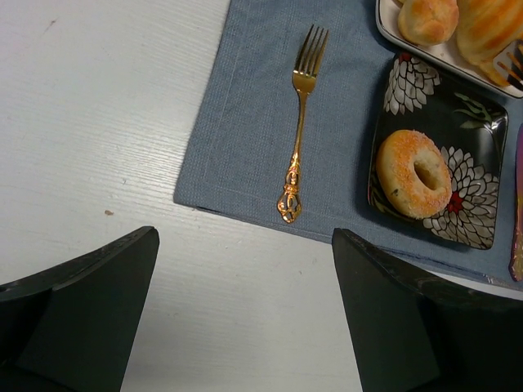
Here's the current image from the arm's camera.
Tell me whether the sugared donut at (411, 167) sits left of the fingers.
no
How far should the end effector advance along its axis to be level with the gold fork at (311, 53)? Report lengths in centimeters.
25.4 cm
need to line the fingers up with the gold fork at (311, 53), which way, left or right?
right
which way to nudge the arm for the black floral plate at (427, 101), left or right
right
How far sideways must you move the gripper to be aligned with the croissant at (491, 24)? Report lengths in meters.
0.270 m to the right
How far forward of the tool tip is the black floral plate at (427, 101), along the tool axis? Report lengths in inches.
10.1 in
